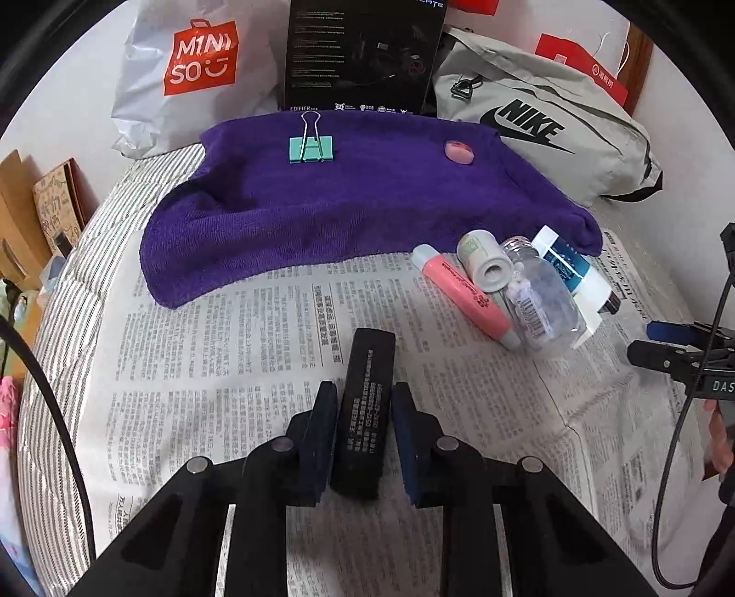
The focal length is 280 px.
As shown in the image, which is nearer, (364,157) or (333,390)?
(333,390)

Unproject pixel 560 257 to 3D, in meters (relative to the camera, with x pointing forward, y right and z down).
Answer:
(0.168, 0.145, -0.045)

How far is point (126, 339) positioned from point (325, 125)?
0.283m

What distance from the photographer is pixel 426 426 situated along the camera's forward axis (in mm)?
88

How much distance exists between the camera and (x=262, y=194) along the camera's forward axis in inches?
7.84

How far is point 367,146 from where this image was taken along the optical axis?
26.8 centimetres

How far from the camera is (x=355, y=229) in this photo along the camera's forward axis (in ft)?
0.509

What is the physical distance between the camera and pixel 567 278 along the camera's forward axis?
0.167 metres

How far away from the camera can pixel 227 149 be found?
20.2cm

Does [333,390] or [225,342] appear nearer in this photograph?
[333,390]

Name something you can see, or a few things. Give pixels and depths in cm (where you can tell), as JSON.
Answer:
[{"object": "black box", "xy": [359, 51]}, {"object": "grey roll", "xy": [485, 262], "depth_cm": 15.3}, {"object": "pink eraser", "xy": [460, 152], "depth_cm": 26.7}, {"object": "purple towel", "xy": [349, 198]}, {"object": "newspaper", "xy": [221, 349], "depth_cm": 13.1}, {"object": "Nike bag", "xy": [542, 129], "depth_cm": 26.8}]

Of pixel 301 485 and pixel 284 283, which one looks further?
pixel 284 283

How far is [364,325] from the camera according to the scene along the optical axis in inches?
5.92

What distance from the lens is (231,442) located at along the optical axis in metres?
0.106

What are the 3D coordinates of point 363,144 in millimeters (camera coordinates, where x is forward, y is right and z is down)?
(270, 0, -192)

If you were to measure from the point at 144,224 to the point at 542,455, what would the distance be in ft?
1.064

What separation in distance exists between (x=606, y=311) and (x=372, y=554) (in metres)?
0.261

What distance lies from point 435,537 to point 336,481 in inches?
1.91
